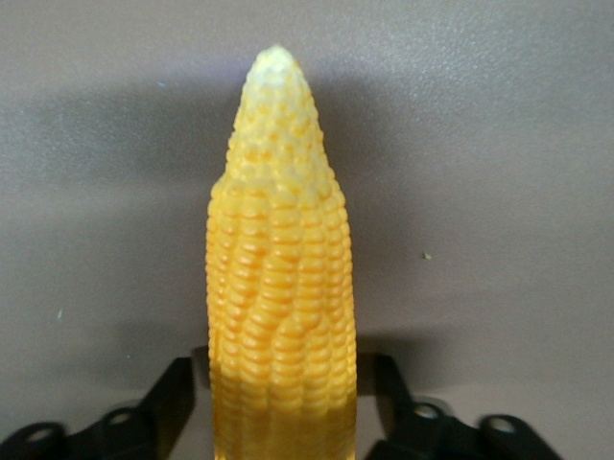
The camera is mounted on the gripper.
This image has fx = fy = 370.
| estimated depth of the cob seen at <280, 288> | 4 inches |
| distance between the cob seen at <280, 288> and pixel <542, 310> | 4 inches |
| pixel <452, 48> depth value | 4 inches |
